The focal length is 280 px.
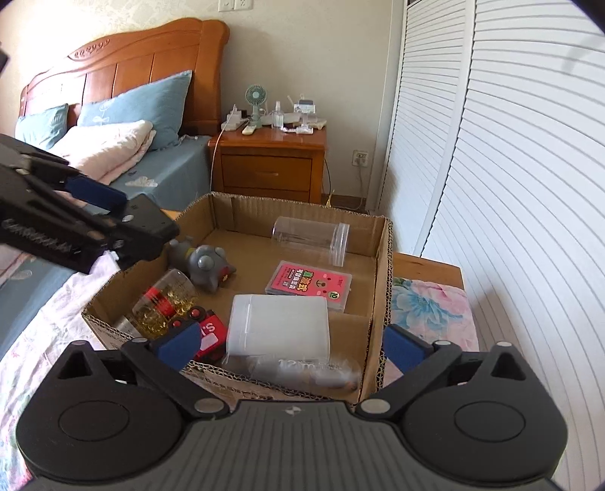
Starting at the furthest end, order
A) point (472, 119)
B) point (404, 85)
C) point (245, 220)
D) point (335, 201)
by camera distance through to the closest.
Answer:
point (335, 201), point (404, 85), point (472, 119), point (245, 220)

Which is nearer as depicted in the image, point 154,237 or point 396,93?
point 154,237

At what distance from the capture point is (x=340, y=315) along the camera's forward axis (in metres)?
0.284

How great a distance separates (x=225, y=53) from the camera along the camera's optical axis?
3.627 ft

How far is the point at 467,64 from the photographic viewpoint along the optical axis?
425 mm

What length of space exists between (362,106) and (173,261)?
1.308 metres

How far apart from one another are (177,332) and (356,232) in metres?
0.289

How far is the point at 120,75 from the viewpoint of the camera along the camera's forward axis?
3.431ft

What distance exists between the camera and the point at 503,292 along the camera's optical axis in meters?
0.364

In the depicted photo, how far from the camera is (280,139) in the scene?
1.047m

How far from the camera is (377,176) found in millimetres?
1443

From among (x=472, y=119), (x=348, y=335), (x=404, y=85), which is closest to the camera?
(x=348, y=335)

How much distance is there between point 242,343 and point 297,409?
6.43 inches

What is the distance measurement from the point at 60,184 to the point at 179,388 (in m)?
0.186

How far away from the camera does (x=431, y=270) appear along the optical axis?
14.64 inches

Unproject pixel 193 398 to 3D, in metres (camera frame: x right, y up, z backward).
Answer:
(-0.024, -0.034, -0.060)

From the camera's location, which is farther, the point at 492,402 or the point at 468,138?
the point at 468,138

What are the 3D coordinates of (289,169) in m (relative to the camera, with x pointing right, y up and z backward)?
(-0.015, 0.359, -1.098)

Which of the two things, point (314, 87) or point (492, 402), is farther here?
point (314, 87)

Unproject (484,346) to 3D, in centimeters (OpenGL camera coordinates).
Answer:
(33.6, -15.4, -39.4)

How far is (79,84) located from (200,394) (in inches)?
75.78

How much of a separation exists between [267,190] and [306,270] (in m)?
0.908

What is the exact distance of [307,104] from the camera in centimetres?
106.9
